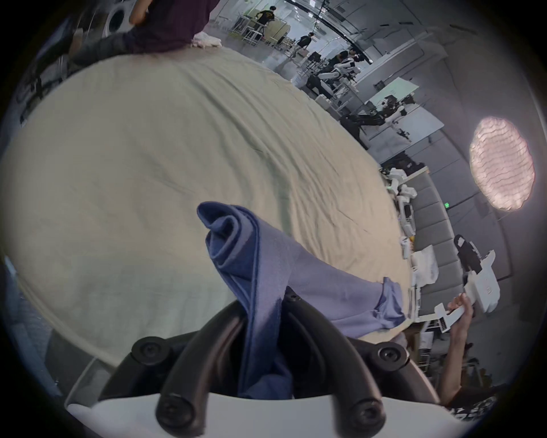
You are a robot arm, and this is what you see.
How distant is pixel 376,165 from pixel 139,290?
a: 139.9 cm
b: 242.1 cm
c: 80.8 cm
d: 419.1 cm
a
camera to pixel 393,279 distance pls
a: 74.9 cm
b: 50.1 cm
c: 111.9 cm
b
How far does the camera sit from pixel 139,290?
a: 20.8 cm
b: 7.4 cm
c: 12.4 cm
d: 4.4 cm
c
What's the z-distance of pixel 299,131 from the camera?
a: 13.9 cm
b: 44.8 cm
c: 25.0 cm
b
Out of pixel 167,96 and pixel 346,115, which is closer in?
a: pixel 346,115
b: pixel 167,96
b
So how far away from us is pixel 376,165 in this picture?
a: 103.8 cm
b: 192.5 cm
a
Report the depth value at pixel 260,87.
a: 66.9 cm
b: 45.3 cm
b
